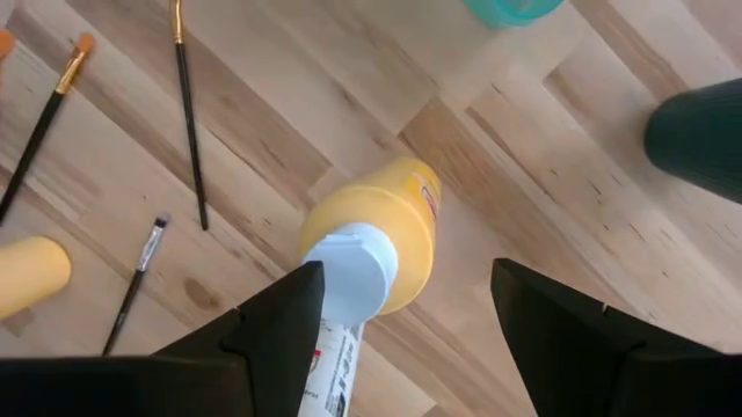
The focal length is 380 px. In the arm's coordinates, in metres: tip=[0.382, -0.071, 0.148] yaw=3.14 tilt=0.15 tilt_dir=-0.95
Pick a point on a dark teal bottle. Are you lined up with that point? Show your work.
Dark teal bottle: at (693, 127)
Where the gripper would land: (415, 255)
Error right in the image ≈ 0.151 m
Error up in the image ≈ 0.038 m
Image right, in the arm's axes = (cos(yaw), sin(yaw)) = (cos(3.14), sin(3.14)) = (-1.000, 0.002)
Image up, in the arm's axes = (-sin(yaw), cos(yaw)) = (-0.002, -1.000)
Move = error right × image right + error up × image up = 0.151 × (-1.000, 0.002) + 0.038 × (-0.002, -1.000) = (-0.151, -0.038) m
Goal = tip + move = (0.382, -0.071) + (-0.151, -0.038) = (0.231, -0.109) m
Length of the move = √((-0.151)² + (-0.038)²) = 0.156 m
Lined up (within 0.02 m)? 0.156 ≥ 0.02, so no
